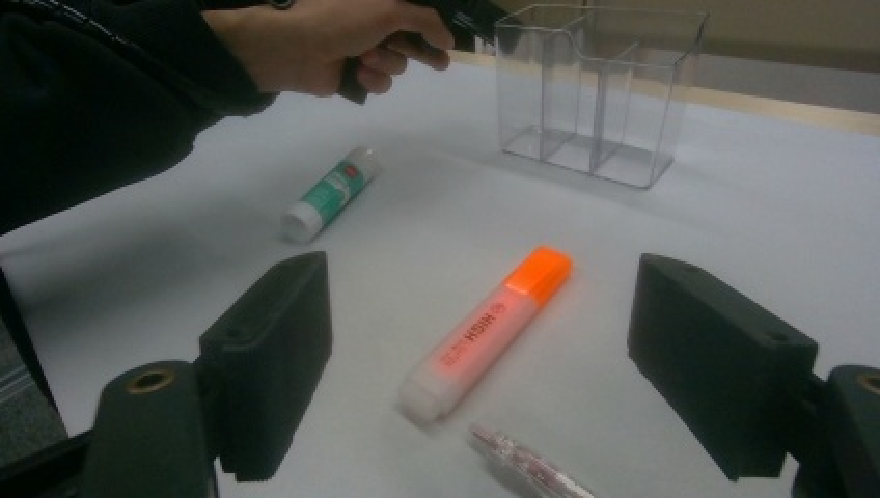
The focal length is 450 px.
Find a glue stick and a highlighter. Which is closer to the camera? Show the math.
Glue stick: pixel (343, 181), depth ≈ 33.2 cm
Highlighter: pixel (445, 376), depth ≈ 19.9 cm
Depths: 19.9 < 33.2
Closer: highlighter
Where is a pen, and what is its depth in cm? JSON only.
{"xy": [505, 451], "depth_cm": 18.1}
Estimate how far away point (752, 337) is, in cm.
6.7
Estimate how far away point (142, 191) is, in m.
0.394
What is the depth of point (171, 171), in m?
0.420
